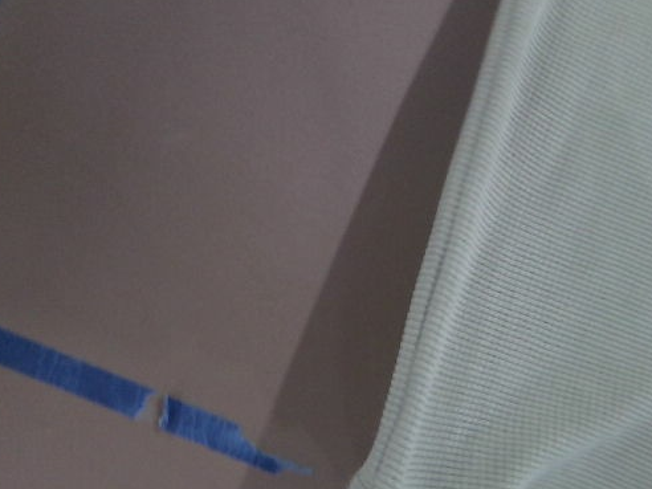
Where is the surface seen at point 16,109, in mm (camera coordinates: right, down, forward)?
(-90, -39, 178)

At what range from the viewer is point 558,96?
20.6 centimetres

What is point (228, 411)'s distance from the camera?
0.186 m

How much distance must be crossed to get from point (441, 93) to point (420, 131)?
0.047 feet

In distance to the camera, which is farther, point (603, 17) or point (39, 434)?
point (603, 17)

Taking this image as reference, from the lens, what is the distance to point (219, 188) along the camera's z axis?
7.36 inches

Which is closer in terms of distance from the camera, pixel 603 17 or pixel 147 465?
pixel 147 465

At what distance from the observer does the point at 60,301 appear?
17.9 centimetres

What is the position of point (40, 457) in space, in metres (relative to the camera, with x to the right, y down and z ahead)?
(-0.083, 0.062, 0.177)

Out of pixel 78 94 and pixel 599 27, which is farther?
pixel 599 27

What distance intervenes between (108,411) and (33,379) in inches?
0.90

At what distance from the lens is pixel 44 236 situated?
0.178 metres

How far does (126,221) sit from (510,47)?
0.133m

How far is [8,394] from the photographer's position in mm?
176

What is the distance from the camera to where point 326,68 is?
0.633 ft

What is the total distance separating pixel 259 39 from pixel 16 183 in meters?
0.083

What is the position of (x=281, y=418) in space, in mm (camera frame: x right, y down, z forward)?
(-14, 53, 188)

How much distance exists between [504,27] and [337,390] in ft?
0.420

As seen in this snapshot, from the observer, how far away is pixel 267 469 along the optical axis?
0.187 meters

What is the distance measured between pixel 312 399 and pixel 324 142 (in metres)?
0.080

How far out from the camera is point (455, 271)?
0.194m
